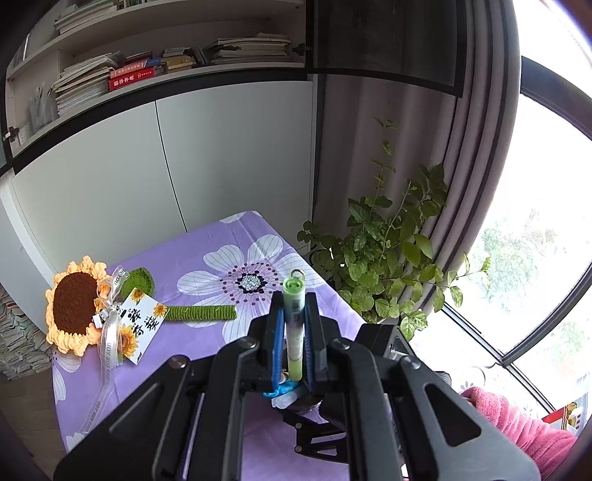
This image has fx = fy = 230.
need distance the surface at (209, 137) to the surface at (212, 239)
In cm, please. My estimate is 32.6 centimetres.
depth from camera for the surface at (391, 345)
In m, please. The camera is 0.141 metres from the surface at (391, 345).
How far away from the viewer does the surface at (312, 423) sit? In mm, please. It's 172 millimetres away.
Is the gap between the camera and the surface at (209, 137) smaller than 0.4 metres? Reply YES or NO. NO
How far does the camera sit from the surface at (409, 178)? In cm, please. The surface at (409, 178) sits about 61.4 centimetres away.
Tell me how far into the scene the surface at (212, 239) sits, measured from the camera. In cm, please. Its depth is about 47.0 centimetres.
